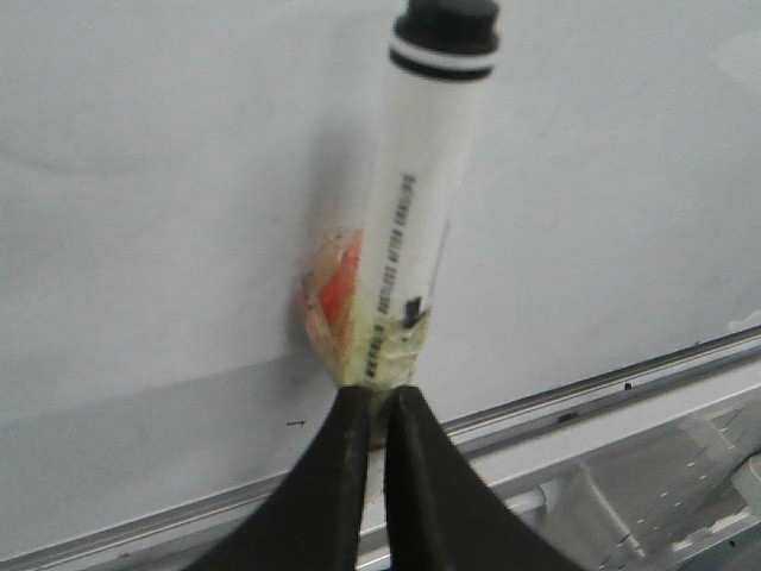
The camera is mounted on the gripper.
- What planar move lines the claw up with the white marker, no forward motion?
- right by 0.9 centimetres; up by 7.2 centimetres
